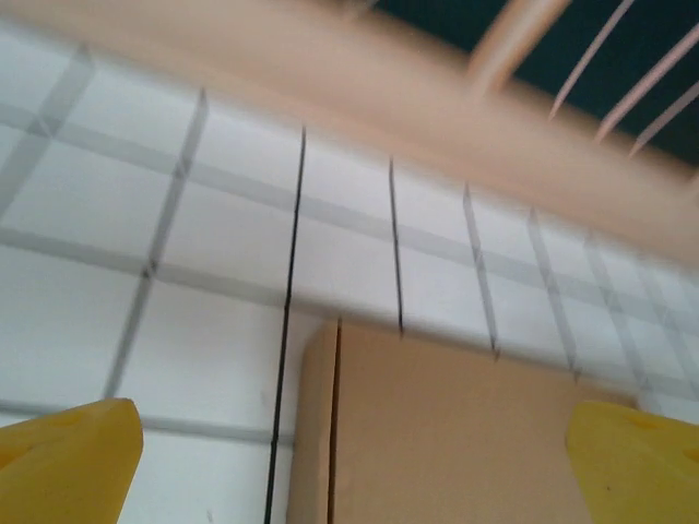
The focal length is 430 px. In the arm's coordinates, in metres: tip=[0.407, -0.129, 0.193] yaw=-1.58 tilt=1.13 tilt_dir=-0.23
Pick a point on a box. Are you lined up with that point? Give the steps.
Box: at (421, 431)
Spot straight below the gripper: (199, 509)
Offset right in the image ≈ 0.115 m
Offset up in the image ≈ 0.043 m
Image right, in the arm's axes = (cos(yaw), sin(yaw)) = (cos(-1.58), sin(-1.58)) = (-0.009, -1.000)
Image up, in the arm's axes = (-sin(yaw), cos(yaw)) = (1.000, -0.009)
Move = offset right * image right + offset up * image up = 0.115 * (-0.009, -1.000) + 0.043 * (1.000, -0.009) = (0.042, -0.115) m
New position = tip + move = (0.407, -0.129) + (0.042, -0.115) = (0.449, -0.244) m
Distance to move = sqrt(0.042^2 + (-0.115)^2) = 0.122 m
Lined up (within 0.02 m)? 0.122 >= 0.02, so no
